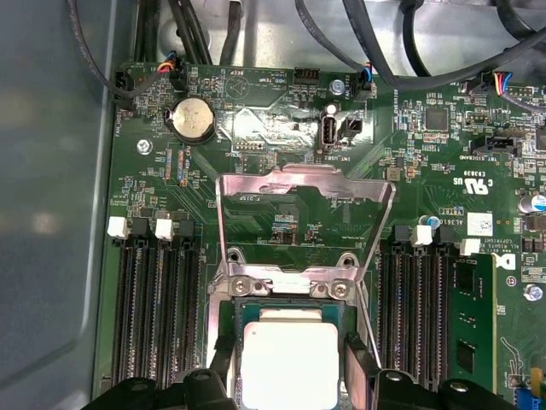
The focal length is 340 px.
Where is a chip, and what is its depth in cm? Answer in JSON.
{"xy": [435, 115], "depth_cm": 17.2}
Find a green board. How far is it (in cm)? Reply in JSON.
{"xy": [412, 141], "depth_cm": 17.1}
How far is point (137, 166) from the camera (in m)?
0.166
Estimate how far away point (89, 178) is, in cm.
15.2
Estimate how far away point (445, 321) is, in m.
0.158
